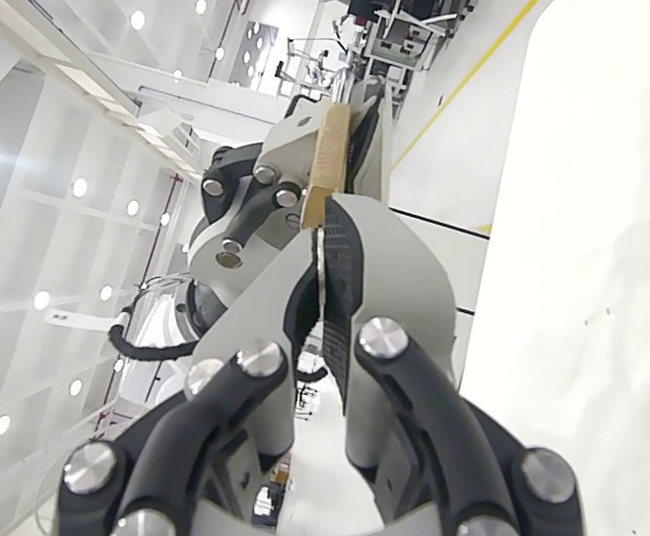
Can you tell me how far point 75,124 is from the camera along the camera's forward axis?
456.8 centimetres

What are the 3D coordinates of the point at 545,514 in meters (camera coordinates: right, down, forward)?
(0.031, 0.034, 0.068)

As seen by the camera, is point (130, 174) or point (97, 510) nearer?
point (97, 510)

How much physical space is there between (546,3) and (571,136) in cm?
253.2

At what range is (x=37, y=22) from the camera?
3.184m

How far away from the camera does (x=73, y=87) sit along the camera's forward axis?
4254 millimetres

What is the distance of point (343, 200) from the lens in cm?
11.8

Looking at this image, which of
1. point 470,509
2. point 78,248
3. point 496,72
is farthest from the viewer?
point 78,248

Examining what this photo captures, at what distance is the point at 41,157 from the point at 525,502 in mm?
5095

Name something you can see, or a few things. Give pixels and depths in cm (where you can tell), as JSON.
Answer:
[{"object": "thin silver key", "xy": [321, 251]}, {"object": "padlock", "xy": [324, 164], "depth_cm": 13.8}]

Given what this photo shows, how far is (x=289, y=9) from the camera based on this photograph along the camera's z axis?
19.660 feet

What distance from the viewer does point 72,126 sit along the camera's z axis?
4525 millimetres

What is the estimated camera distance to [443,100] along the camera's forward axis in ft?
13.321

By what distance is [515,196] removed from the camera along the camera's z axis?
1.617 ft

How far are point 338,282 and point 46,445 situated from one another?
21.544ft

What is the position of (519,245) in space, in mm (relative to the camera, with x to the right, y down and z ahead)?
(193, -23, 462)

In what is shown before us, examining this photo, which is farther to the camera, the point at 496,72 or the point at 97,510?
the point at 496,72

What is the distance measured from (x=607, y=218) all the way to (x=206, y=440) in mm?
345
